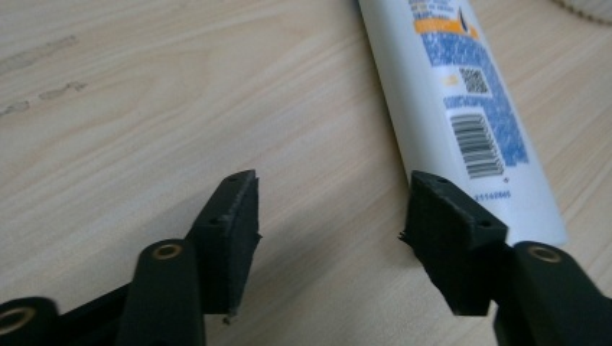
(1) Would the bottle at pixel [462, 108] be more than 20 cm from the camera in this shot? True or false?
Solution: false
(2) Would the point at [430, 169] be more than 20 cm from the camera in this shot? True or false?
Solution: false
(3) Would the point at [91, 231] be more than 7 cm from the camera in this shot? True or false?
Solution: true
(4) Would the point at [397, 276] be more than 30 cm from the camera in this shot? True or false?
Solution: false
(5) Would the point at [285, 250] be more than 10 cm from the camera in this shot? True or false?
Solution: true
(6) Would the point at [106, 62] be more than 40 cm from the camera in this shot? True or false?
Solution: false
